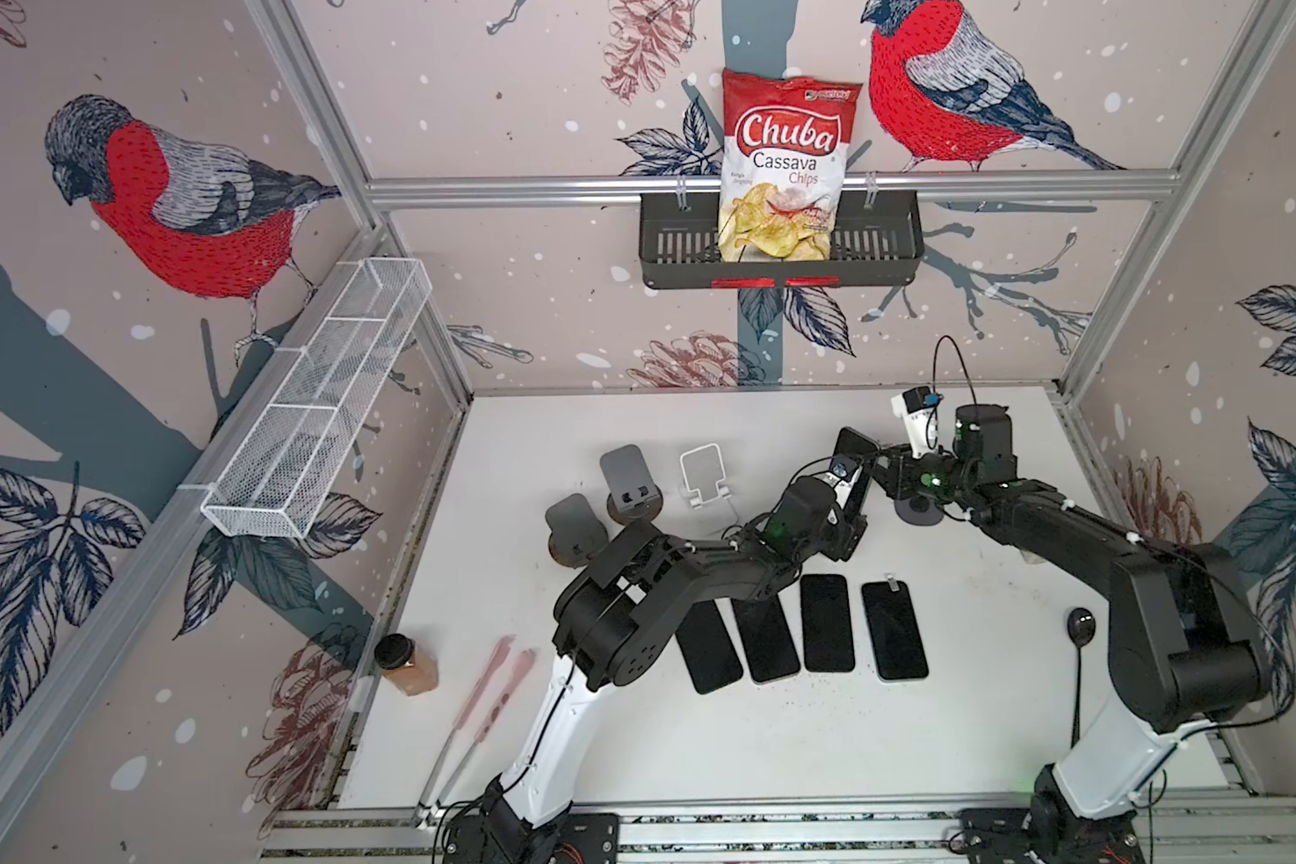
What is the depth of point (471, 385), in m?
1.265
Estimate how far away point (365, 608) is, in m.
0.962
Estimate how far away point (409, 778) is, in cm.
80.5
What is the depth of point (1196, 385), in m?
0.932
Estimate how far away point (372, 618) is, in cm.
98.9
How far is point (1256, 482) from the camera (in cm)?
81.5
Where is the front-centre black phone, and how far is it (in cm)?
(890, 613), 94.3 cm
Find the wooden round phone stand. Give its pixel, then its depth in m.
(633, 495), 1.011 m
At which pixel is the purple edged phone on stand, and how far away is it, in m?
(769, 649), 0.896 m
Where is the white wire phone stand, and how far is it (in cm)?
(703, 469), 99.7 cm
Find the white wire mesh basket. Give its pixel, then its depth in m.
(271, 476), 0.716 m
